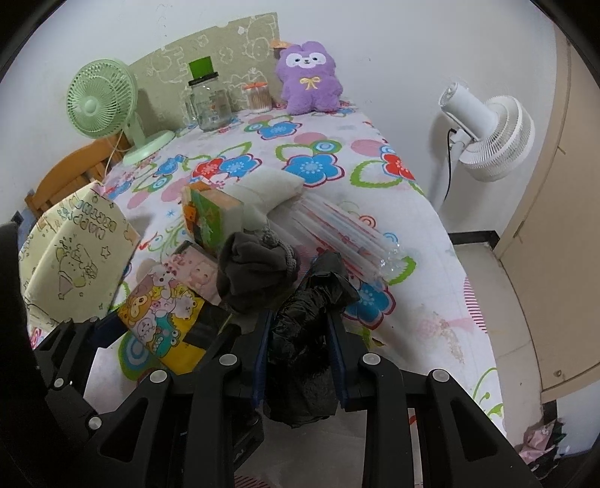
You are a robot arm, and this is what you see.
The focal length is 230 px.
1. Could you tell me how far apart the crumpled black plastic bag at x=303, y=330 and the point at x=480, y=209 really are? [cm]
116.9 centimeters
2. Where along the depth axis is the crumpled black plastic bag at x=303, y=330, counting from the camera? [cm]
10.4 centimeters
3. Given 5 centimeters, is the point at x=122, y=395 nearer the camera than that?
no
